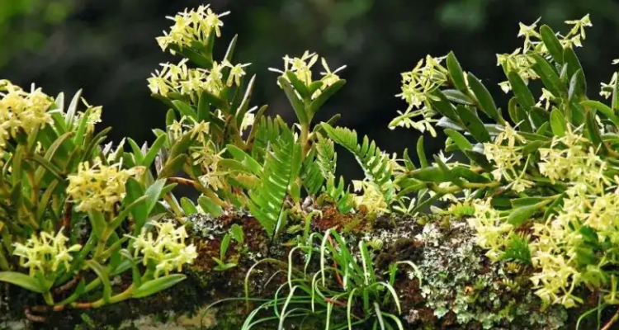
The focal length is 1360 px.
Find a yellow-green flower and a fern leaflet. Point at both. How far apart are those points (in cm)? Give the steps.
Yellow-green flower: pixel (98, 186), depth: about 115.2 cm
Fern leaflet: pixel (276, 181), depth: about 126.4 cm
Offset across the image: about 14.8 cm
Depth offset = 126.4 - 115.2 = 11.2 cm
Distance = sqrt(offset across the image^2 + depth offset^2) = sqrt(14.8^2 + 11.2^2) = 18.6 cm
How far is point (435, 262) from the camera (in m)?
1.235
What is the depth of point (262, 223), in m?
1.267
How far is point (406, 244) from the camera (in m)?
1.257
